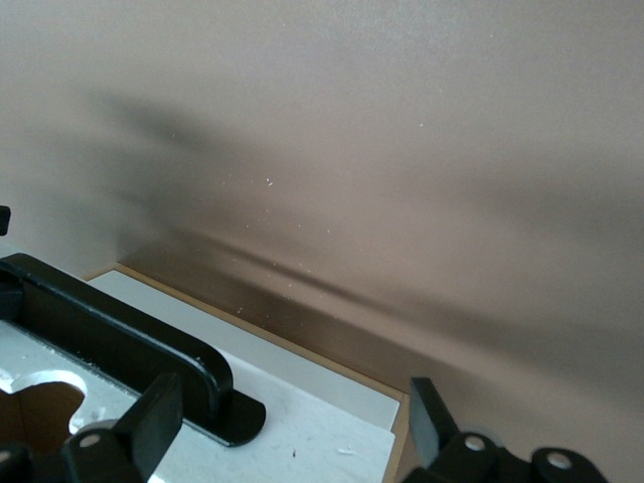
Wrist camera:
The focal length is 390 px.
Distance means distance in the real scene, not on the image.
The distance separating the spot at pixel (619,136) and the spot at pixel (67,115) is roughly forty-five centimetres.
The 3D distance between the spot at pixel (522,335) and the spot at pixel (222,340) comes to twenty-four centimetres.
Looking through the camera, the spot at pixel (428,218) is about twenty-seven centimetres away.
Between the spot at pixel (619,136) and the spot at pixel (522,335), the one closer to the camera is the spot at pixel (619,136).
Looking at the spot at pixel (67,115) and the spot at pixel (482,253), the camera sits closer to the spot at pixel (482,253).
Out of the spot at pixel (243,368) and the spot at pixel (222,340), the one further from the camera is the spot at pixel (222,340).
